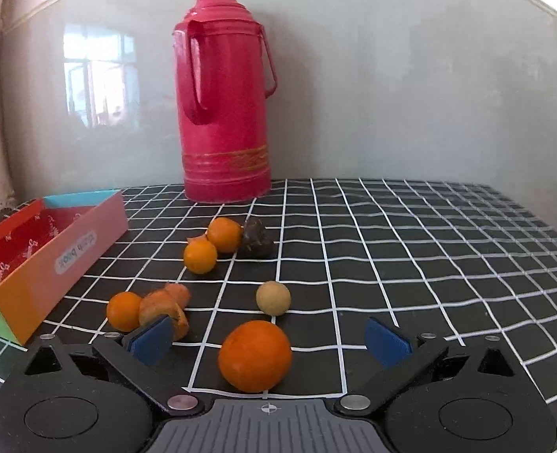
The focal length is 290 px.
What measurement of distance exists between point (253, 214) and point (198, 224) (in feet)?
0.24

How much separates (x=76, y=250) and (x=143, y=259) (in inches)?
2.99

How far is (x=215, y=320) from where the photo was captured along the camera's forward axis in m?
0.21

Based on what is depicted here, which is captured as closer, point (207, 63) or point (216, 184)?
point (207, 63)

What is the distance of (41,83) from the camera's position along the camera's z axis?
483 millimetres

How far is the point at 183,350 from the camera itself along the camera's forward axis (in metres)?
0.18

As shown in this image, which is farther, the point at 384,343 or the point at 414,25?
the point at 414,25

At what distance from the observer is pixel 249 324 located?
0.515ft

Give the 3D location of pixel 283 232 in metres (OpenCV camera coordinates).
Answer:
(0.005, 0.007, 0.341)

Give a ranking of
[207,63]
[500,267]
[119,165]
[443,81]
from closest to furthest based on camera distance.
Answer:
[500,267], [207,63], [443,81], [119,165]

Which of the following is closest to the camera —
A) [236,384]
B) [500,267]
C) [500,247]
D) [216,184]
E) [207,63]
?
[236,384]

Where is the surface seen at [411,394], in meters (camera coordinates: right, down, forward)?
(0.031, 0.037, 0.054)

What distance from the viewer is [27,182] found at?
1.896ft

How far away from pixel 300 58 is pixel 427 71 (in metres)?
0.26

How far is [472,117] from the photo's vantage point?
1.640 ft

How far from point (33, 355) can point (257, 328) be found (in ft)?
0.38

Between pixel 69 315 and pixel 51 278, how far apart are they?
3.9cm

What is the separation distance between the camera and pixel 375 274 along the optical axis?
0.848ft

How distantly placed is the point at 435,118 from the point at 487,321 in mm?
464

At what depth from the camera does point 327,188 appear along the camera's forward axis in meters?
0.49

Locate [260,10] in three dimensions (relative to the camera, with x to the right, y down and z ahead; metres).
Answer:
(-0.030, -0.411, 0.447)

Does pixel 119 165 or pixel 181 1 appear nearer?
pixel 181 1

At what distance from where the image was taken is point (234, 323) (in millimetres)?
205
